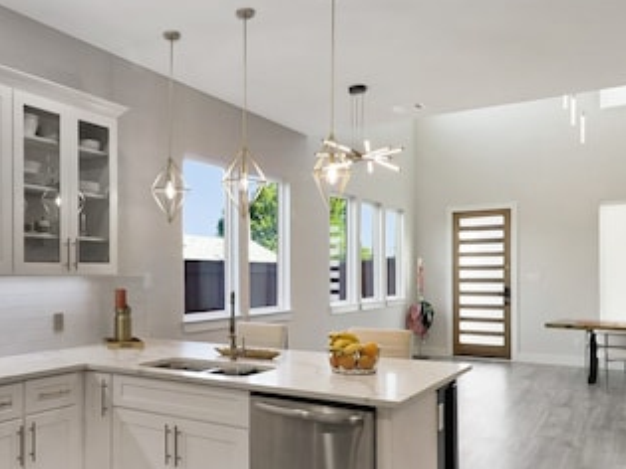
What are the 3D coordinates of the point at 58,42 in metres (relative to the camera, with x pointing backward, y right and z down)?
(-3.79, -1.65, -1.24)

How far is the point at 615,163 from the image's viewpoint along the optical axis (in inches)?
359

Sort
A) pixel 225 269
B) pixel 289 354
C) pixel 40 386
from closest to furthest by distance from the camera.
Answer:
pixel 40 386
pixel 289 354
pixel 225 269

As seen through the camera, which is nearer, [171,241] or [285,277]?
[171,241]

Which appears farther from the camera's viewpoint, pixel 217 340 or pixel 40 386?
pixel 217 340

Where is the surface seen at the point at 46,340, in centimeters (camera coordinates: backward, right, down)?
(-351, -167, 66)

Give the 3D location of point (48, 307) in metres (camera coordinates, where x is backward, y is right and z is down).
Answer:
(-3.55, -1.67, 0.45)

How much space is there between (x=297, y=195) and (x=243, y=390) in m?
4.20

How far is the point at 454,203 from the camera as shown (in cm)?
1010

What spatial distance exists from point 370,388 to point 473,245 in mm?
7830

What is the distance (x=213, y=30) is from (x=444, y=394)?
265 centimetres

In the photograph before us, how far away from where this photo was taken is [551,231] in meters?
9.40

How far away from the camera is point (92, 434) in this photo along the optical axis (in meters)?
3.00

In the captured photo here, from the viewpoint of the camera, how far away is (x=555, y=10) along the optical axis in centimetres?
406

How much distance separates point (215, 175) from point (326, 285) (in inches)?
91.0

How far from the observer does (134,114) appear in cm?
437

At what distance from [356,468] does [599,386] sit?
6.16 m

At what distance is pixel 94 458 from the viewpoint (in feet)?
9.80

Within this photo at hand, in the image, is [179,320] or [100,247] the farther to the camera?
[179,320]

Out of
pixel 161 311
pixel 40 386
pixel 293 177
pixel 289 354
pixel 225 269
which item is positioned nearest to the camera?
pixel 40 386

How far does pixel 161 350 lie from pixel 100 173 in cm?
119

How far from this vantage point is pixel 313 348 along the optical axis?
6.72 meters

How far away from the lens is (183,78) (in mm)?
4797
